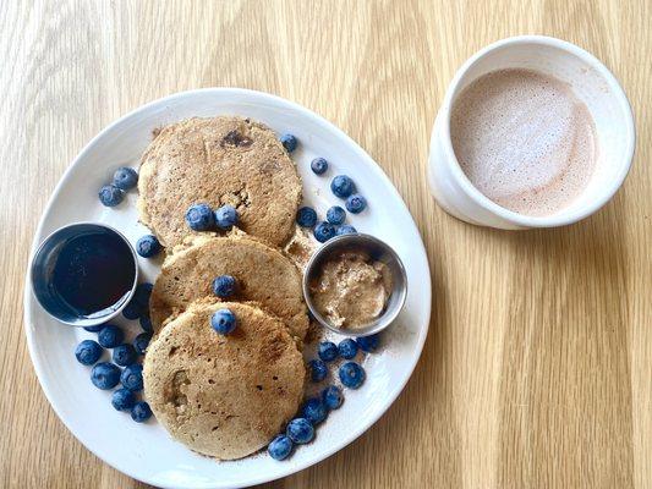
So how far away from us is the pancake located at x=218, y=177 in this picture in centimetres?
Around 56.4 centimeters.
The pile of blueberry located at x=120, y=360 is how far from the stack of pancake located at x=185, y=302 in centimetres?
About 5.3 centimeters.
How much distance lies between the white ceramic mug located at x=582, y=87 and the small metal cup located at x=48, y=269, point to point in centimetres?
Around 31.4 centimeters.
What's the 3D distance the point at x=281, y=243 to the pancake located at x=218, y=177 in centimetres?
I'd say 5.3 centimeters.
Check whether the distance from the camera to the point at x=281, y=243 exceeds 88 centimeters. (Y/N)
N
